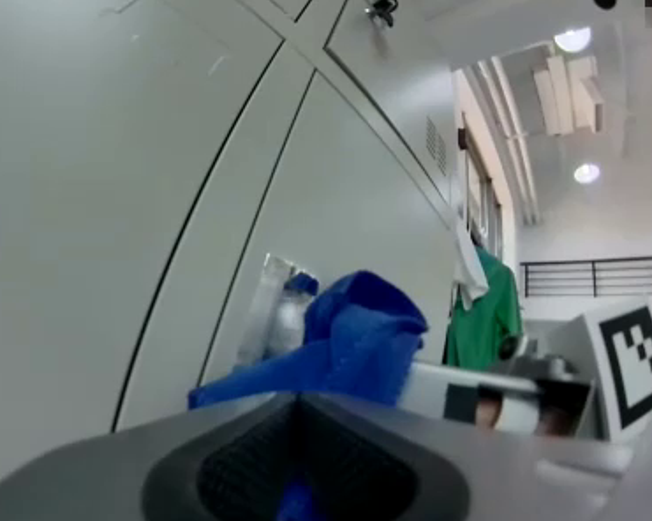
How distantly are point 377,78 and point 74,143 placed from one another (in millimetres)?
268

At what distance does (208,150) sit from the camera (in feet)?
0.374

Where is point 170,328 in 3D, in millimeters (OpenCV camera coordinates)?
(-65, 29, 98)

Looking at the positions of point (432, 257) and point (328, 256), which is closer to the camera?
point (328, 256)

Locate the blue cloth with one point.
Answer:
(340,342)

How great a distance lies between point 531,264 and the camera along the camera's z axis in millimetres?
5317

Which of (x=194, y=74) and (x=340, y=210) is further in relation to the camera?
(x=340, y=210)

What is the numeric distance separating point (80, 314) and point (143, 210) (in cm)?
4.8

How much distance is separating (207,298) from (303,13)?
0.760 ft

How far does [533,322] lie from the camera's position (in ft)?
16.124

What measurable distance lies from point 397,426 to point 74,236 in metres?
0.128

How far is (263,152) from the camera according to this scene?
5.42 inches

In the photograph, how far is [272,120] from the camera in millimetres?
143

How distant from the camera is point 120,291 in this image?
0.276ft

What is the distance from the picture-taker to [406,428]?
72mm

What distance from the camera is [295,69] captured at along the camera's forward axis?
159 millimetres

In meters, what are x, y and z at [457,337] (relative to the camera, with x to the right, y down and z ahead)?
(0.494, 0.283, 0.945)

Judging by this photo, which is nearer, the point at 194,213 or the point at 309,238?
the point at 194,213
